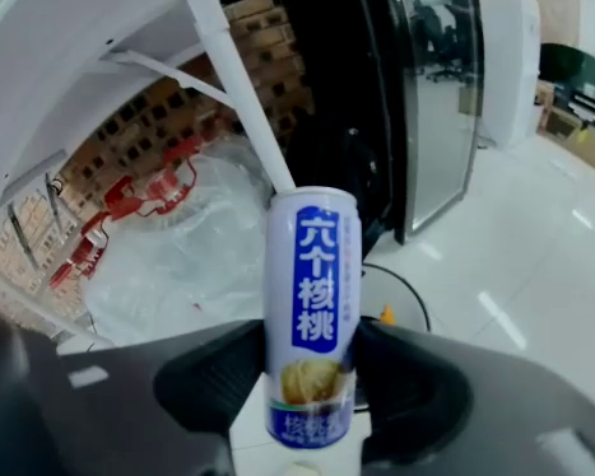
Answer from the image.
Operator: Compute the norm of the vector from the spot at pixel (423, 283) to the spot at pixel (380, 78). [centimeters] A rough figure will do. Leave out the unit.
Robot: 56
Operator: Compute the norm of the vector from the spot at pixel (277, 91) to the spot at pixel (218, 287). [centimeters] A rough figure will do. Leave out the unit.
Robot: 67
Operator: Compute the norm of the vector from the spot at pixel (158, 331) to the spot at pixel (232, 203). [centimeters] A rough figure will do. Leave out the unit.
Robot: 32
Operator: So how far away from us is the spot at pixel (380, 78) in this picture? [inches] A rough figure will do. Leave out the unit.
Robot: 12
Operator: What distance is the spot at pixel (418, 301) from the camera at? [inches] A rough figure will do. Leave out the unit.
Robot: 19
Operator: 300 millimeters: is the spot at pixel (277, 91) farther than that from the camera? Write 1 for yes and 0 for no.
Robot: 1
